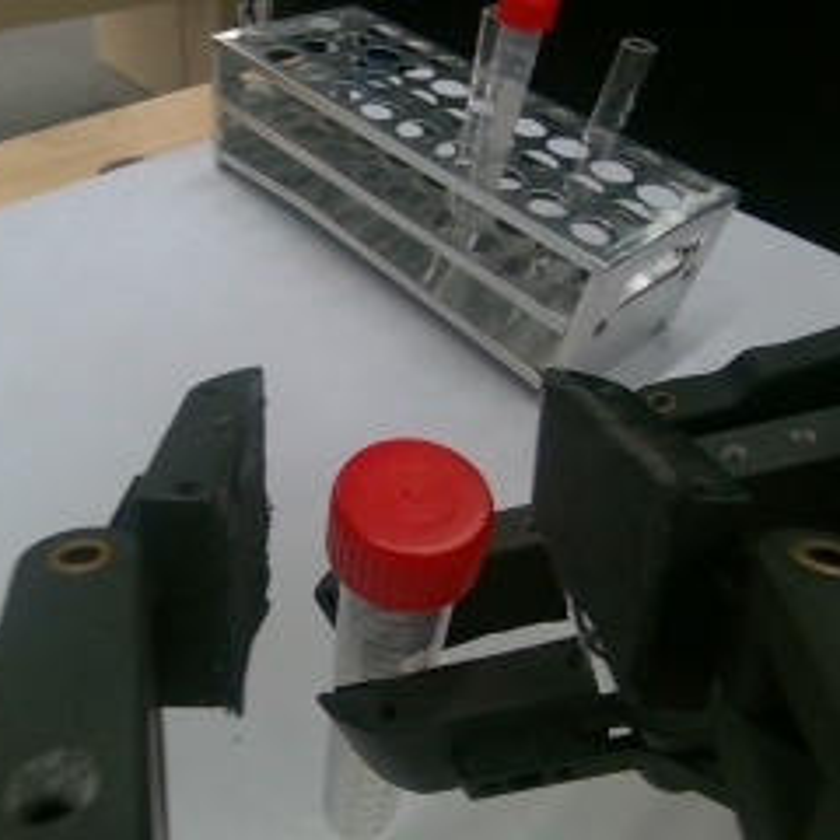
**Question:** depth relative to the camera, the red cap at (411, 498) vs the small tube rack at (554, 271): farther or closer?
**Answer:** Closer

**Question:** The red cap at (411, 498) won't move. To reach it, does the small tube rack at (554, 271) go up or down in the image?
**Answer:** Down

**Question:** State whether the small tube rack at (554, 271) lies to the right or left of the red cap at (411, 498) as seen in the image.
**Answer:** Right

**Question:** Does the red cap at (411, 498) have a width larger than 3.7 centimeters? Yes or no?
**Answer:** No

